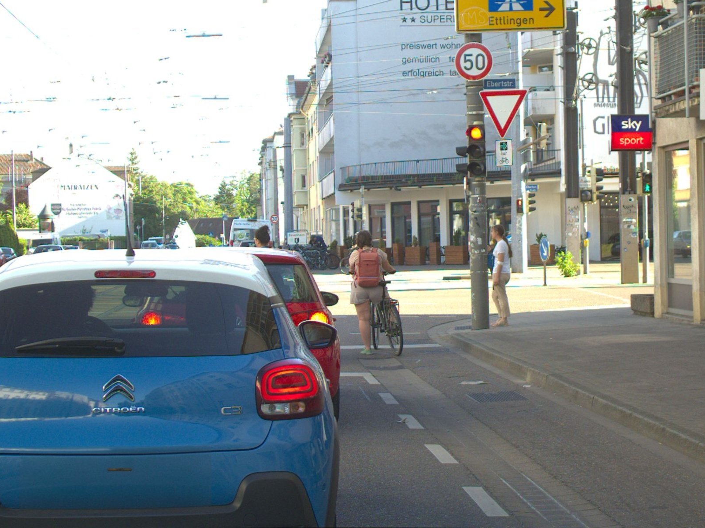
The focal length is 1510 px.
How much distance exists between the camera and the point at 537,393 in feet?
49.0

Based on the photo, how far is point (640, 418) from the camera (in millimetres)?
11825

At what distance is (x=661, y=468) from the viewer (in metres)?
9.94

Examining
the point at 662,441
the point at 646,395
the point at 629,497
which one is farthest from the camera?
the point at 646,395

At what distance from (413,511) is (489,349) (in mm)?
10984

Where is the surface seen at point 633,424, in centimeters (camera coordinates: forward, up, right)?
(1197, -127, 223)

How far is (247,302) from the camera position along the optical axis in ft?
19.2

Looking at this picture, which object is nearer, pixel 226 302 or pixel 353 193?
pixel 226 302

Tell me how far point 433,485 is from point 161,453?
13.9 feet

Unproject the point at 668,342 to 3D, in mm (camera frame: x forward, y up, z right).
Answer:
(18546, -956, 3874)

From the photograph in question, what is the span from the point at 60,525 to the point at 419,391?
10.5 meters

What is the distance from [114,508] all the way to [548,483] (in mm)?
4606

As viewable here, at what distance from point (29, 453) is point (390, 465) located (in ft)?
16.7

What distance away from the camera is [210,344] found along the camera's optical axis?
19.0ft

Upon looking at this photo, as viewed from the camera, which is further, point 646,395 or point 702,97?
point 702,97

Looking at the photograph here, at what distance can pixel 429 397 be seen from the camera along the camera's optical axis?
596 inches

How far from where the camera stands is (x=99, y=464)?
5376 millimetres

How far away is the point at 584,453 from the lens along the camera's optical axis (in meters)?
10.7

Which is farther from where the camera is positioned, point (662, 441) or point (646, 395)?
point (646, 395)

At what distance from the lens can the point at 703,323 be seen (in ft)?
70.7

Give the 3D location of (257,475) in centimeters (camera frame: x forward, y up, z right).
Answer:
(560, -78, -35)

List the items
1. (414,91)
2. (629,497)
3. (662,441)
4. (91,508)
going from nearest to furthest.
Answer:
1. (91,508)
2. (629,497)
3. (662,441)
4. (414,91)

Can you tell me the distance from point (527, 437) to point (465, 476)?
2.02 metres
